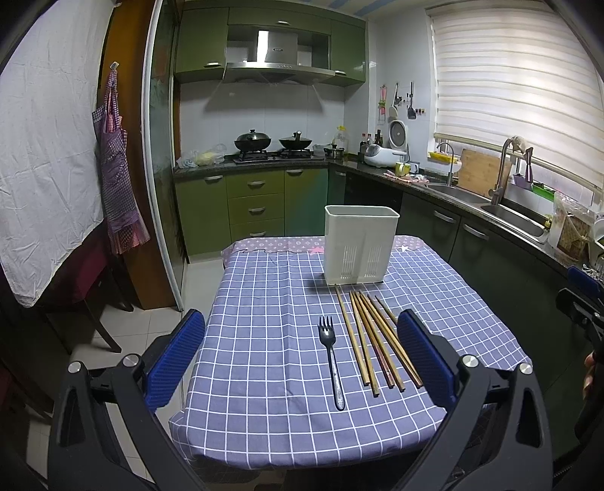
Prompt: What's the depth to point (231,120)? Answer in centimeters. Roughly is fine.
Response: Its depth is about 192 centimeters.

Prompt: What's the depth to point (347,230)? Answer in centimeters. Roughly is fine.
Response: Its depth is about 43 centimeters.

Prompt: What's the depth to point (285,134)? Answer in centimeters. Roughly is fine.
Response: Its depth is about 216 centimeters.

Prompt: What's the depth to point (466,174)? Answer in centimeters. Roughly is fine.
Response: Its depth is about 118 centimeters.

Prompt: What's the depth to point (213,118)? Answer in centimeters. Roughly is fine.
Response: Its depth is about 184 centimeters.

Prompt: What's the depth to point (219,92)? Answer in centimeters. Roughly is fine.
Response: Its depth is about 174 centimeters.

